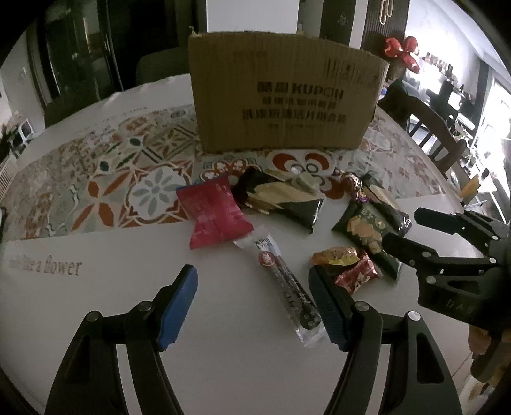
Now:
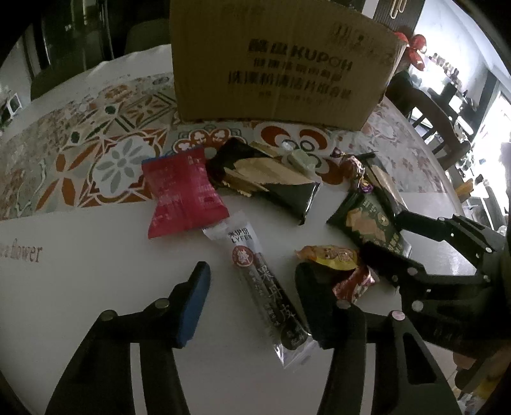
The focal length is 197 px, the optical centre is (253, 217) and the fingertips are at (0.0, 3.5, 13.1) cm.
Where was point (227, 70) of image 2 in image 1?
[241, 109]
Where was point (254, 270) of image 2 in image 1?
[276, 268]
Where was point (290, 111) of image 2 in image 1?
[296, 139]
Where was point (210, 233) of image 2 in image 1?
[240, 243]
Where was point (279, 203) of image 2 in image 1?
[292, 217]
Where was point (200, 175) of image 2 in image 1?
[228, 199]
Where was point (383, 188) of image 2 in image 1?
[378, 199]
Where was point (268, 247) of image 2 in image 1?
[286, 252]
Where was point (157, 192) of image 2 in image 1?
[194, 213]
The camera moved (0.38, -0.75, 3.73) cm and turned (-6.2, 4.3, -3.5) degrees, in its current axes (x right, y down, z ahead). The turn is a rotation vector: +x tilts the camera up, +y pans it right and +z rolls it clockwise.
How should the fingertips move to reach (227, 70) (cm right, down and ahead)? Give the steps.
Same point in image 1: (241, 109)
Lens distortion: too large to triangulate
Estimated depth: about 13.7 cm
Right of the camera: about -2.3 cm
Down from the camera: about -12.9 cm
From the fingertips = (right, down, depth) - fingertips = (-2.3, -12.9, 13.7) - (0.0, 3.5, 13.1) = (-2.3, -16.4, 0.6) cm
If I closed now, would that point be between the fingertips? no
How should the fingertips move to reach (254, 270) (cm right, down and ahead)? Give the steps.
Same point in image 1: (276, 268)
Lens distortion: small
With the camera's turn undone = (276, 268) rotated by (6.2, -4.3, 3.5) degrees = (258, 246)
Parallax in y = 246 - 270 = -24 px
Pixels from centre = 246 - 217 = 29 px
Depth = (focal length * move down - pixels from centre * move ahead) / parallax = (197 * (-0.75) - 29 * 3.73) / (-24) = (-147.75 - 108.17) / (-24) = -255.92 / (-24) = 10.7 cm
Right of the camera = (x - centre x) * depth / focal length = (254 - 253) * 10.7 / 197 = 0.1 cm
Down from the camera = (y - centre y) * depth / focal length = (270 - 217) * 10.7 / 197 = 2.9 cm
From the fingertips = (right, down, depth) - fingertips = (0.1, 2.9, 10.7) - (0.0, 3.5, 13.1) = (0.1, -0.6, -2.4) cm
If I closed now, would that point be between the fingertips? maybe
